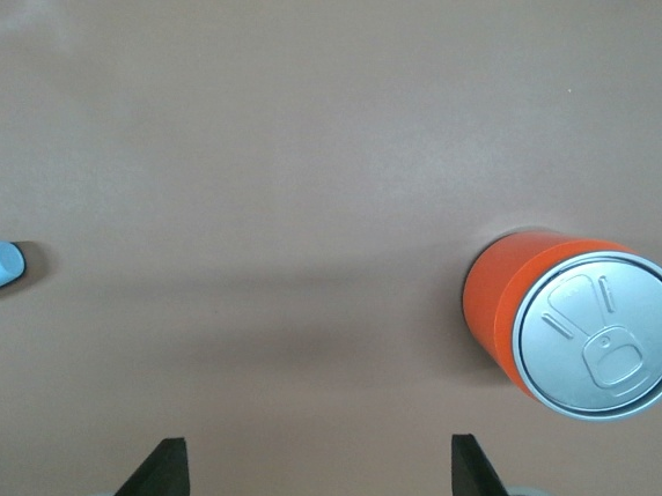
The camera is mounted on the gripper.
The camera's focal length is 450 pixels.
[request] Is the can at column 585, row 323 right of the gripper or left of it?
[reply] right
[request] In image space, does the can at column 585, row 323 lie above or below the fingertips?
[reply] above
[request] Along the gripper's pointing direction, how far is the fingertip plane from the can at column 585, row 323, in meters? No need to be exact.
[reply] 0.25
